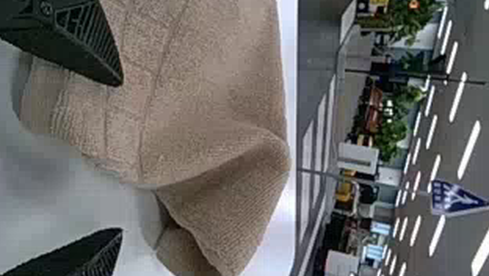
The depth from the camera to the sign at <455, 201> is 311 centimetres.
